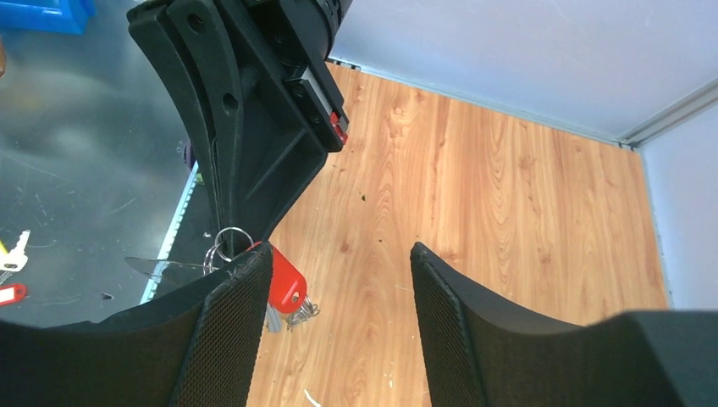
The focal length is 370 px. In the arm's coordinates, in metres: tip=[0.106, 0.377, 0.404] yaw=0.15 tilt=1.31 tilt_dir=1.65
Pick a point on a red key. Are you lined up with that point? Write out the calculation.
Red key: at (288, 288)
Going straight down, the gripper lands at: (281, 331)
Offset right in the image ≈ -0.017 m
Offset up in the image ≈ -0.008 m (as if seen from straight overhead; perspective puts the point's pixel above the landing spot)
Image right, in the arm's axes = (cos(yaw), sin(yaw)) = (cos(0.15), sin(0.15)) = (0.989, 0.149)
Image up, in the arm's axes = (-sin(yaw), cos(yaw)) = (-0.149, 0.989)
Move = offset right × image right + offset up × image up = -0.017 × (0.989, 0.149) + (-0.008) × (-0.149, 0.989) = (-0.016, -0.010) m
Target = tip + move = (0.106, 0.377) + (-0.016, -0.010) = (0.090, 0.367) m
Length of the move = √((-0.016)² + (-0.010)²) = 0.019 m
Lined up (within 0.02 m)? 0.019 < 0.02, so yes
